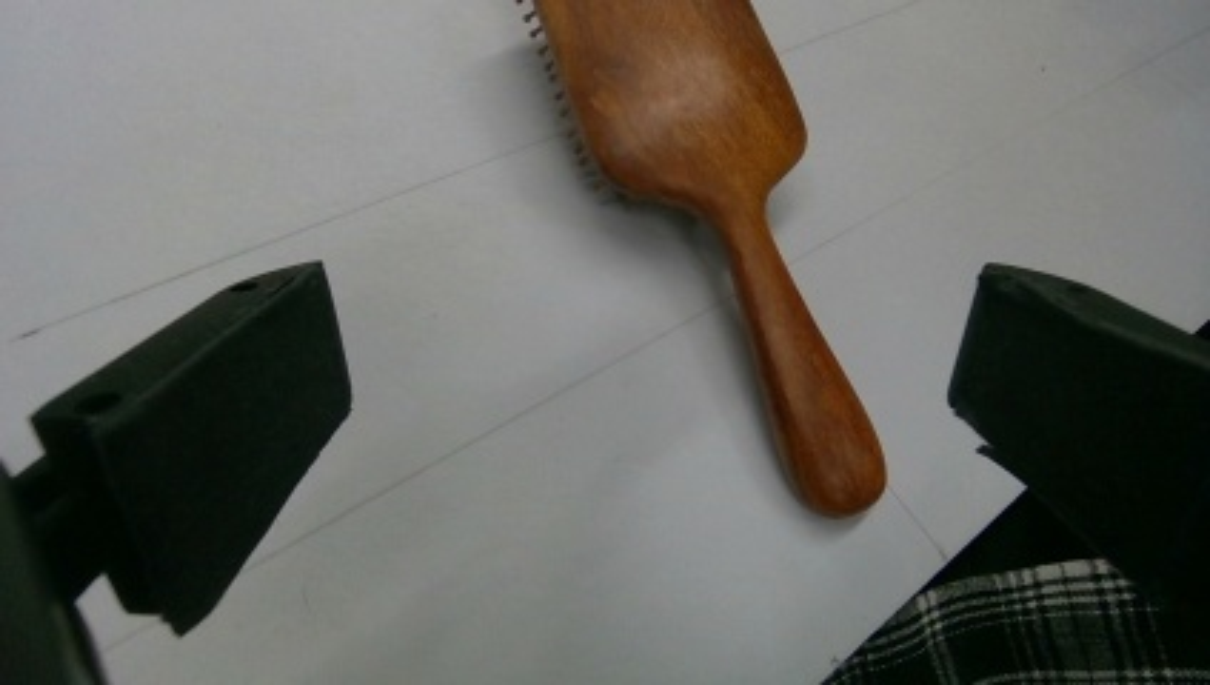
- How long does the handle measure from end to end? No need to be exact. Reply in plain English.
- The object referred to as the handle is roughly 4 in long.
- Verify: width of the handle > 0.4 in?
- yes
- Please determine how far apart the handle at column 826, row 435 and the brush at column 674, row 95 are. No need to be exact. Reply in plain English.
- Measured point to point, the handle at column 826, row 435 and the brush at column 674, row 95 are 5 in apart.
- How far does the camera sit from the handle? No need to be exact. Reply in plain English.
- Seen from the camera, the handle lies at a depth of 7 in.
